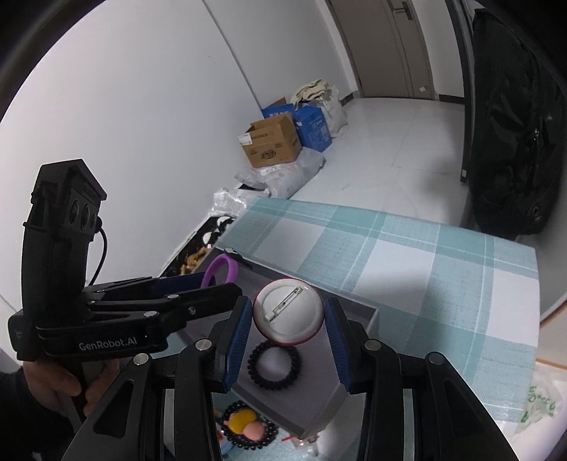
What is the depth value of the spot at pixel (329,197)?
38.9 inches
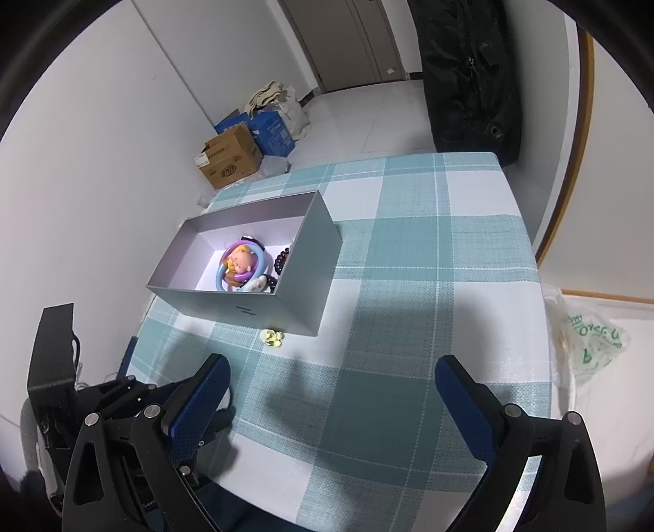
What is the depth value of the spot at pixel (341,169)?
12.2 inches
